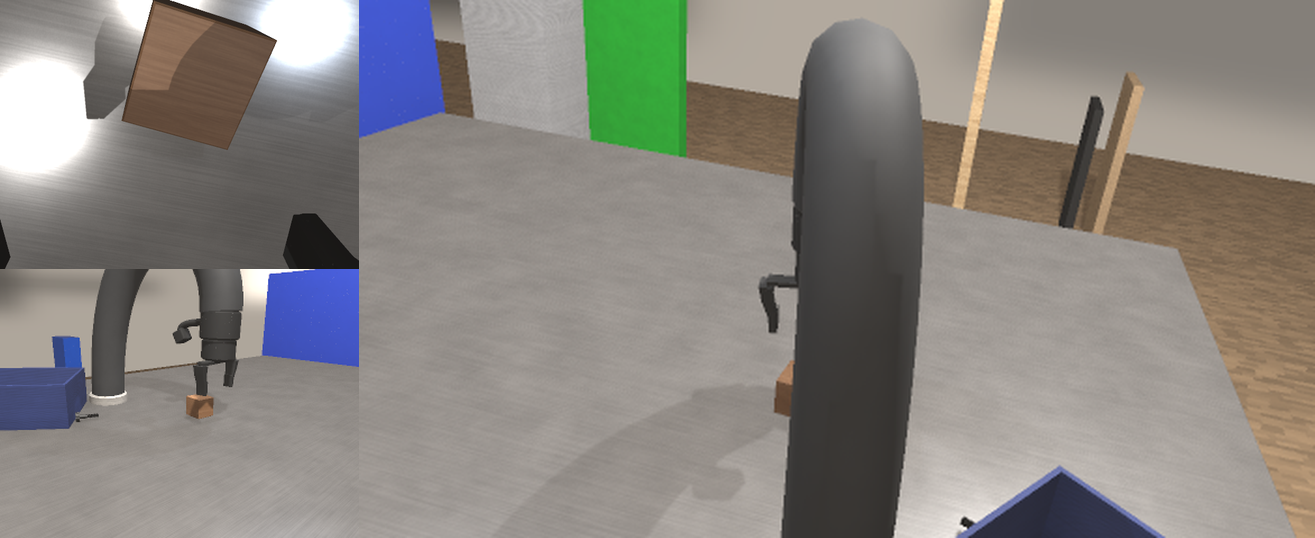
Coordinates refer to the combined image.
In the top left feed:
The left-right offset of the block with respect to the end effector is 0.016 m to the right.
The axial distance from the jaws to the block is 0.023 m.
